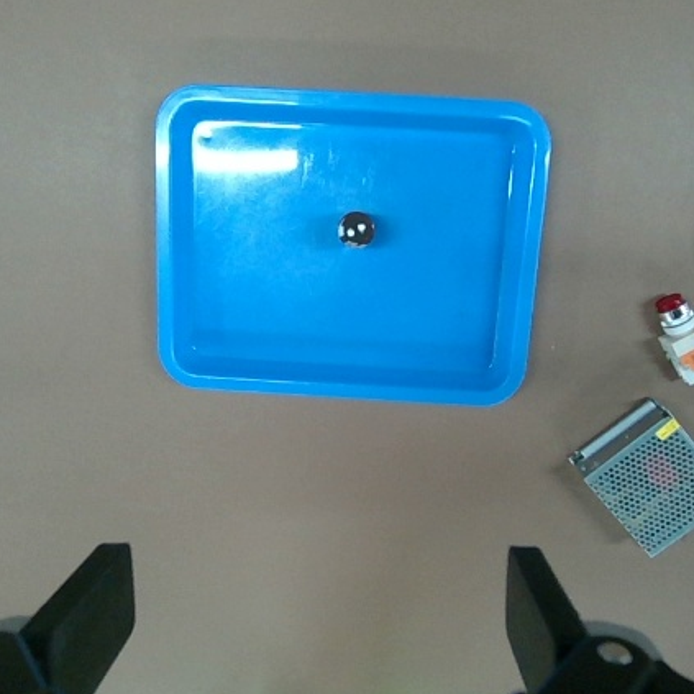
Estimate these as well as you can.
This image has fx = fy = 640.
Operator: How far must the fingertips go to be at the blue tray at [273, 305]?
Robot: about 17.6 inches
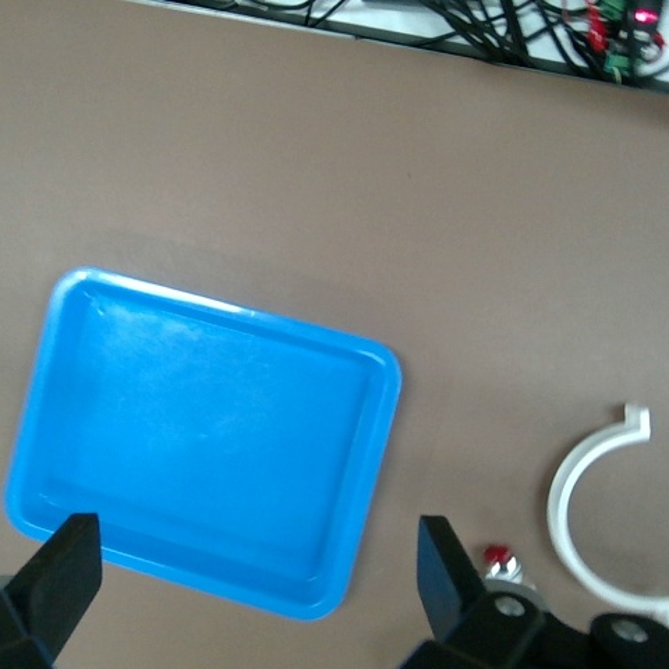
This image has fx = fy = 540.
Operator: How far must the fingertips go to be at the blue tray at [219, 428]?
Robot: about 14.4 inches
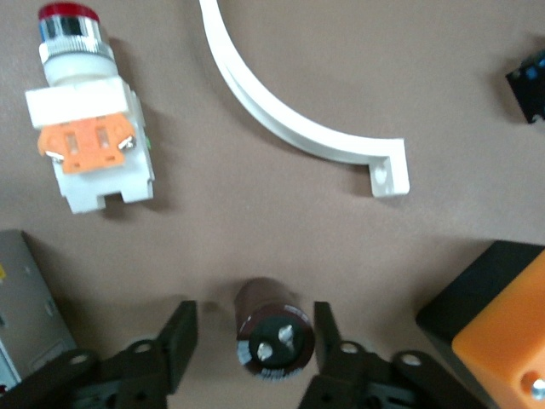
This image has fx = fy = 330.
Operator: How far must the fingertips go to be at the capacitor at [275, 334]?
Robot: about 1.9 inches
